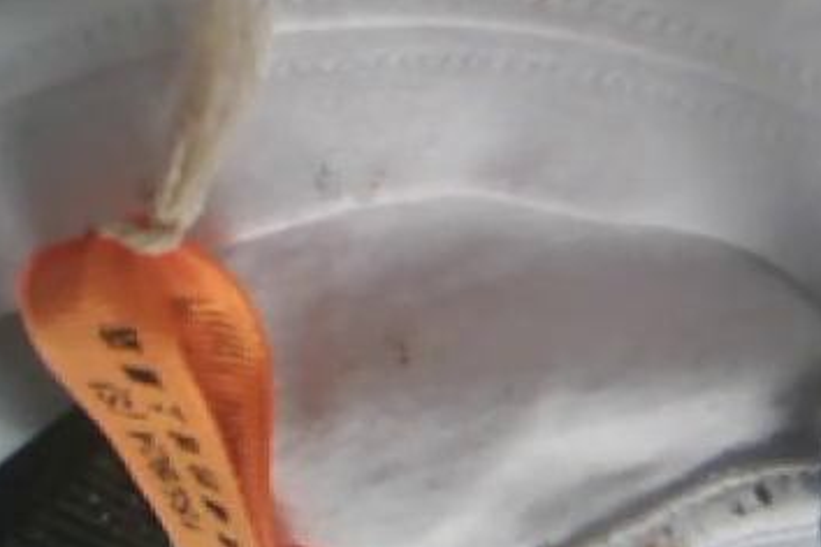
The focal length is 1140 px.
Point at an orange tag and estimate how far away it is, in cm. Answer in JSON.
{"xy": [154, 341], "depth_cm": 9.2}
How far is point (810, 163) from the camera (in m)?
0.10
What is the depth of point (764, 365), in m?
0.11
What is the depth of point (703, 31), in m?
0.09
